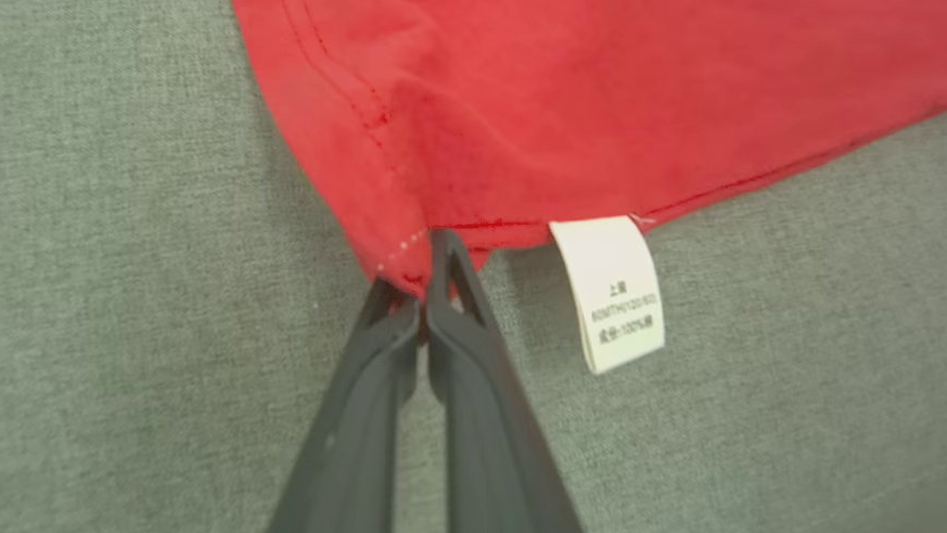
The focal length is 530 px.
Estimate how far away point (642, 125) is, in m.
0.142
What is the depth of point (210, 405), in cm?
10.3
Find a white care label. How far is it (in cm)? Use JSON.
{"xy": [614, 293], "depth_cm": 10.6}
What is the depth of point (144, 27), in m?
0.131
